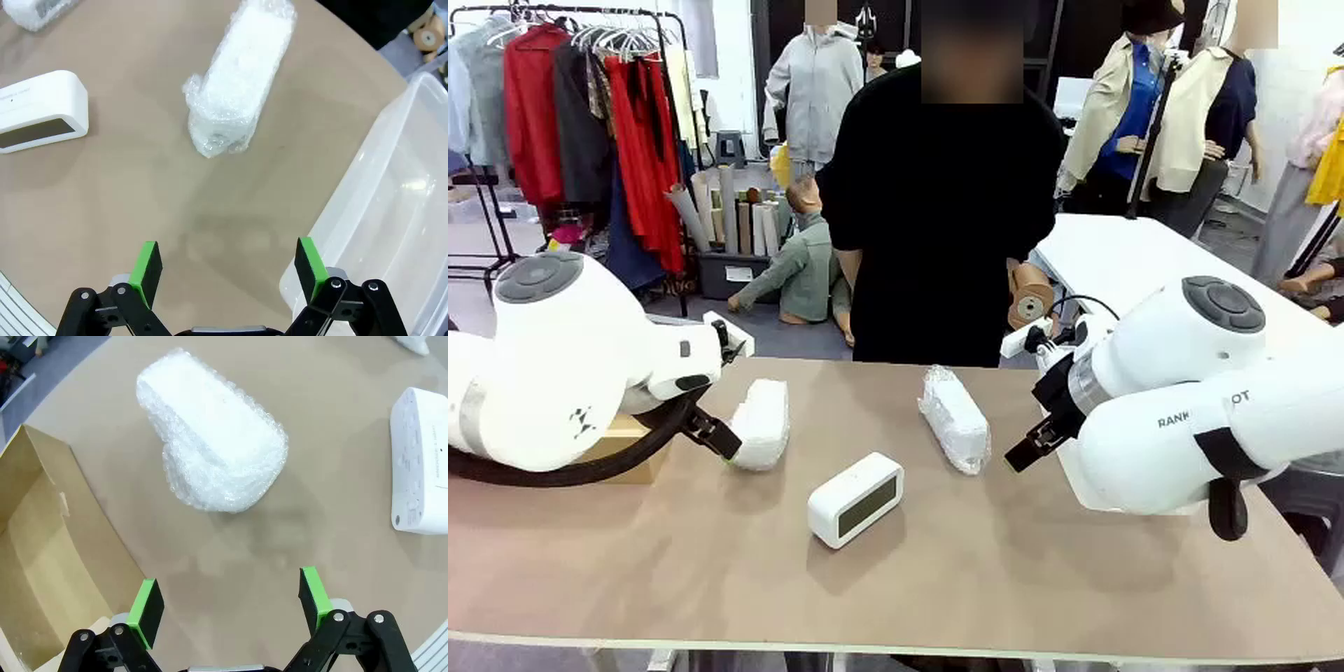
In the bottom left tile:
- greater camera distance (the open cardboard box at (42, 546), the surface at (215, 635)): the open cardboard box at (42, 546)
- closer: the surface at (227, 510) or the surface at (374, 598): the surface at (227, 510)
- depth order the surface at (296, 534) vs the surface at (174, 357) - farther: the surface at (296, 534)
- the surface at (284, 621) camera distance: 23 cm
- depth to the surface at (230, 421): 17 cm
